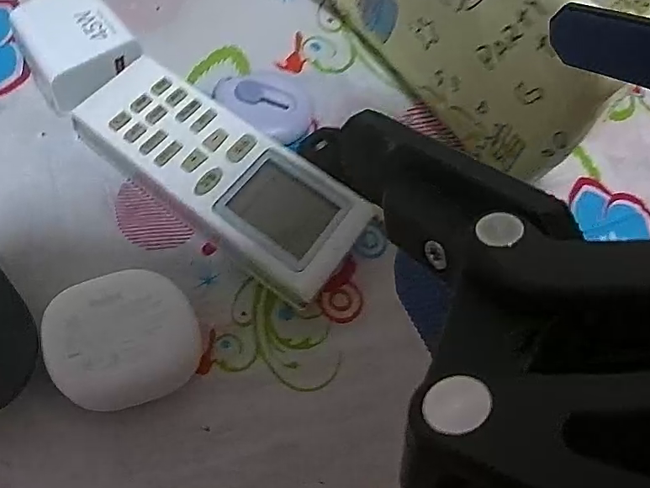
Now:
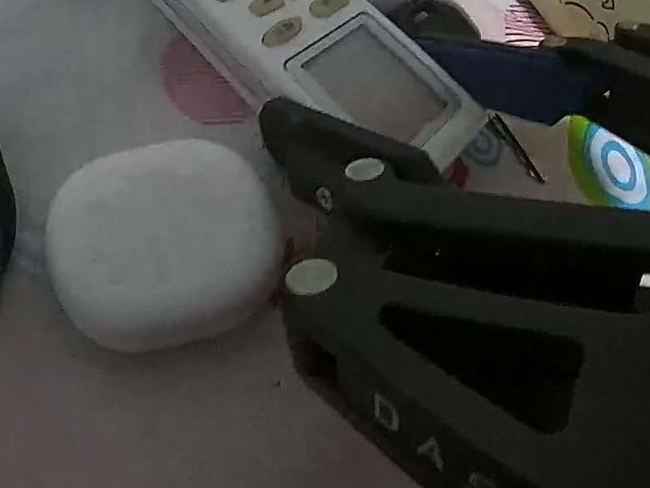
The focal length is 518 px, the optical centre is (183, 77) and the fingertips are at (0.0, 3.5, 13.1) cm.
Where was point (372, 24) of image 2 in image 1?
[276, 158]
